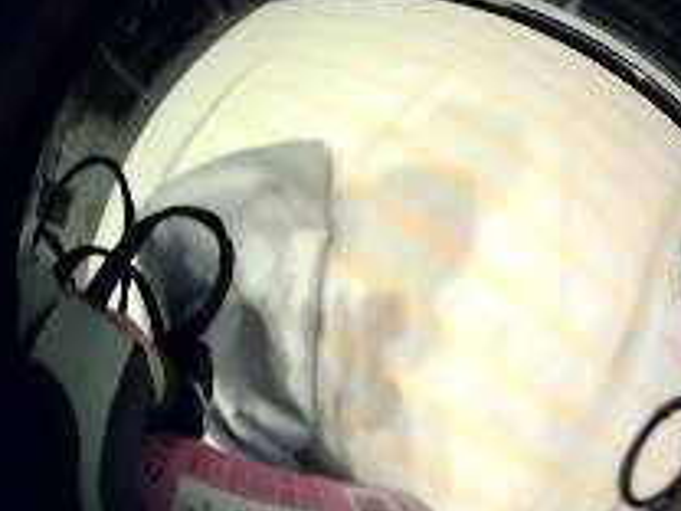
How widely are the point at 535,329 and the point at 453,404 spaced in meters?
0.098

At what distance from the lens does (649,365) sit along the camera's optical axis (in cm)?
11.3

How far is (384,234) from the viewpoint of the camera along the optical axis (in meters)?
0.249

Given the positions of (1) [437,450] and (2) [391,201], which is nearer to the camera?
(1) [437,450]

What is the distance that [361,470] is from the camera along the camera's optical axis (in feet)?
0.672

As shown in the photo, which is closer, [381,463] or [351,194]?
[381,463]

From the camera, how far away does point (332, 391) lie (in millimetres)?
234

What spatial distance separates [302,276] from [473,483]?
0.818 feet

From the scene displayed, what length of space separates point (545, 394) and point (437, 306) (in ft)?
0.420

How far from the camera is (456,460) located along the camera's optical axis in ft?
0.574

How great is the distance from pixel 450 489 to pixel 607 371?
189mm

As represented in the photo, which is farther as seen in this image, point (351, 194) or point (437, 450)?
point (351, 194)

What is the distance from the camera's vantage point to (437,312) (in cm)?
21.4

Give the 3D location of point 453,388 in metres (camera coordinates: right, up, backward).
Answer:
(0.089, -0.113, -0.193)

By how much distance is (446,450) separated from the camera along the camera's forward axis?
0.594 ft

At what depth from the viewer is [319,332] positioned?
0.814ft

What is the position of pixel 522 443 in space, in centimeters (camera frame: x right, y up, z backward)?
(14.4, -16.8, -15.5)

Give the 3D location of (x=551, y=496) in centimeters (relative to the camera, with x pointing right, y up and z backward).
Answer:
(17.5, -23.6, -12.4)

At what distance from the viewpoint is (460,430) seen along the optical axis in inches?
7.13

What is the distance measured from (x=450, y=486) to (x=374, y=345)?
155 millimetres

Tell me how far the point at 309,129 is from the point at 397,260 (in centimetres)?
21.0
